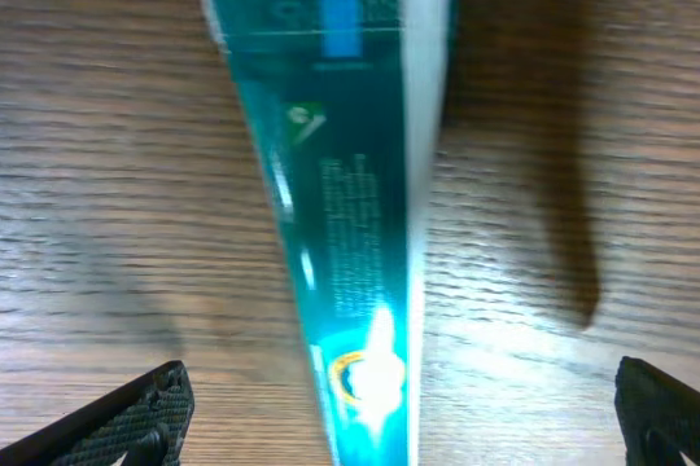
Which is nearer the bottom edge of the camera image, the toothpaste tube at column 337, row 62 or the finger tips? The finger tips are nearer the bottom of the camera image than the toothpaste tube at column 337, row 62.
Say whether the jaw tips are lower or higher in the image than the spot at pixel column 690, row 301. The jaw tips are lower in the image.
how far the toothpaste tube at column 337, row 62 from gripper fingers 2.7 in from the fingertips.
